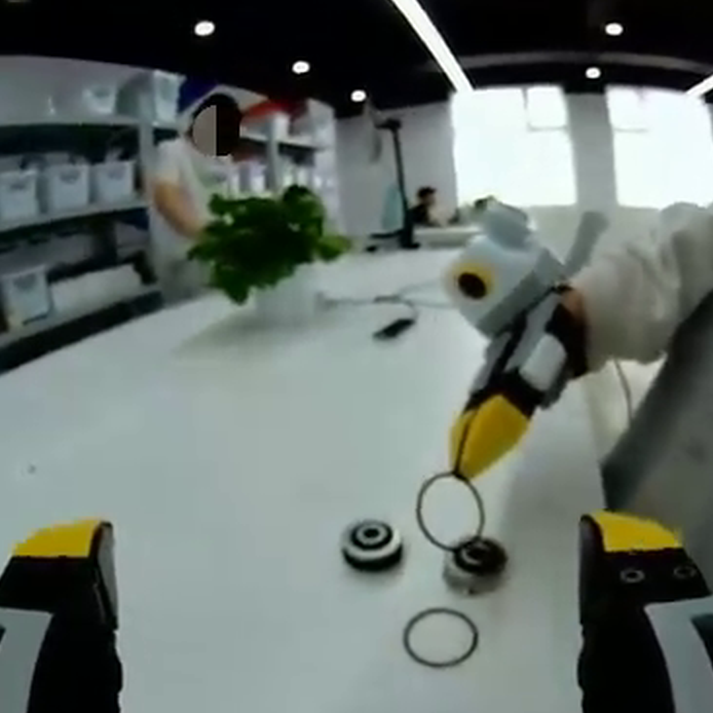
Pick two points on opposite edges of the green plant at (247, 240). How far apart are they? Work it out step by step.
True span ≈ 28.1 cm
Edge pixels: (203, 262), (319, 206)
Apparent span = √((319 - 203)² + (262 - 206)²) = 129 px
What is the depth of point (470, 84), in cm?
448.5
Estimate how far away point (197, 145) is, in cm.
152.4
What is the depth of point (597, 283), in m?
0.271
